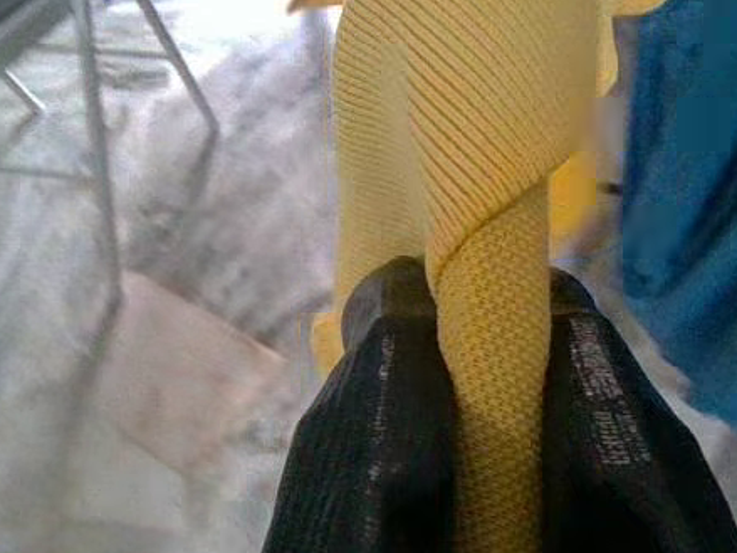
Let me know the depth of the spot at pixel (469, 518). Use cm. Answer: The depth is 6.3 cm.
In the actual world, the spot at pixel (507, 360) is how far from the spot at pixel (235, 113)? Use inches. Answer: Roughly 51.9 in in a straight line.
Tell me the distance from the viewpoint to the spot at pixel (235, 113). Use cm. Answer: Estimated at 131.8 cm.
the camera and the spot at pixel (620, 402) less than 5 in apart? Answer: Yes
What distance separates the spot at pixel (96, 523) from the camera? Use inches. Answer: Roughly 33.2 in from the viewpoint.
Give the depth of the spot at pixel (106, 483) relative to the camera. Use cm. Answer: That's 87.1 cm.
